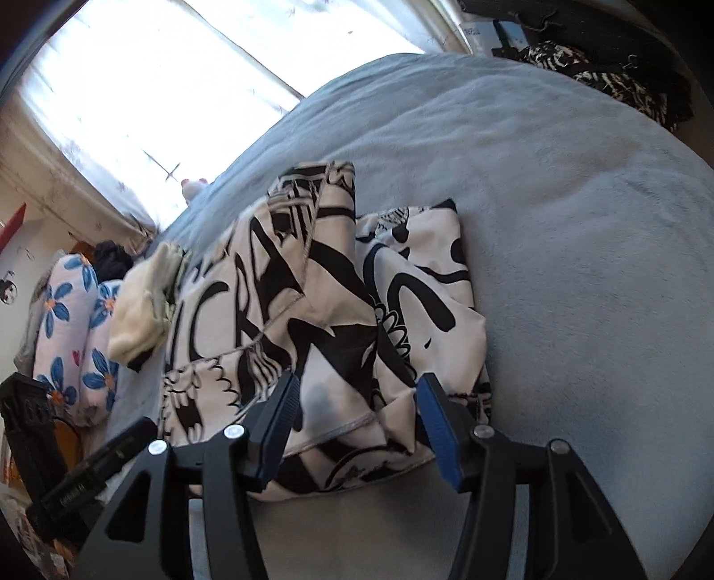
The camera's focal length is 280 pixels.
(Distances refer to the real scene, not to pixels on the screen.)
What distance separates the spot at (404, 345) from the spot at (541, 452)? A rough figure will do. Spell it out.
Eleven centimetres.
Is the spot at (425, 182) at less than 10 centimetres from the camera? (yes/no)
No.
what is distance between the spot at (541, 397) and the spot at (425, 182)
A rough figure will do. Spell it out.
Twenty-four centimetres.
Is the spot at (404, 345) less than 10 centimetres away from where the picture was taken? (yes/no)
No.
Find which of the spot at (541, 452) and the spot at (541, 397) lies farther from the camera.
The spot at (541, 397).
Estimate how far the spot at (505, 126) lies from the spot at (405, 411) in the physical scene. A rough figure will do. Spell it out.
Thirty-three centimetres.
Is the spot at (405, 411) or the spot at (436, 283) the nearer one?
The spot at (405, 411).
What is the depth value of the spot at (505, 126)? A rough figure will do. Spell it out.
Twenty-four centimetres.
